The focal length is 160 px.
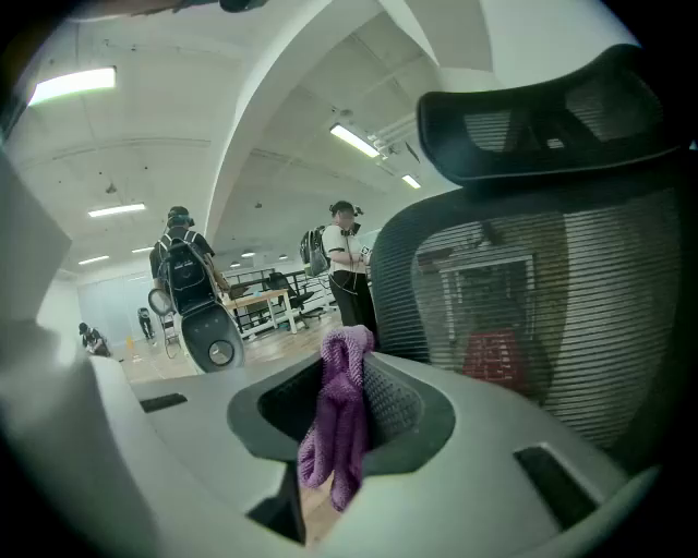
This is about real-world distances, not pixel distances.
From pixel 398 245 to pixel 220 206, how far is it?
2.950m

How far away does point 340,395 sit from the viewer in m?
0.092

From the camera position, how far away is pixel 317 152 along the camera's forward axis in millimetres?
3040

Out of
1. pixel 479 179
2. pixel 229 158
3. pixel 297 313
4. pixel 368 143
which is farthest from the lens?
pixel 297 313

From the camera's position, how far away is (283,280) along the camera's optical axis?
3.522 m

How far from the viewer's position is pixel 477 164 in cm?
12.0

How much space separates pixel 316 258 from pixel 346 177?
152.60 inches

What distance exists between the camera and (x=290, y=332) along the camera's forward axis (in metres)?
2.925

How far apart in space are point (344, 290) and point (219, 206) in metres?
2.343

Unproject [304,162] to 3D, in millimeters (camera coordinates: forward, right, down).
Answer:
(3300, -937, -2576)

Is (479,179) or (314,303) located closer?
(479,179)

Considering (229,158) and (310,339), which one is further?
(310,339)

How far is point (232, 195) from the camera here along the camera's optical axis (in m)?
3.574

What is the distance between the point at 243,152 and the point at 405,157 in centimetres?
333.2

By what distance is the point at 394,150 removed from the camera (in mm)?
2857

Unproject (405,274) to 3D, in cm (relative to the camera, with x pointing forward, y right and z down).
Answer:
(17.0, 6.4, -0.1)

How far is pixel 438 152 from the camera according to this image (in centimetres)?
13.0
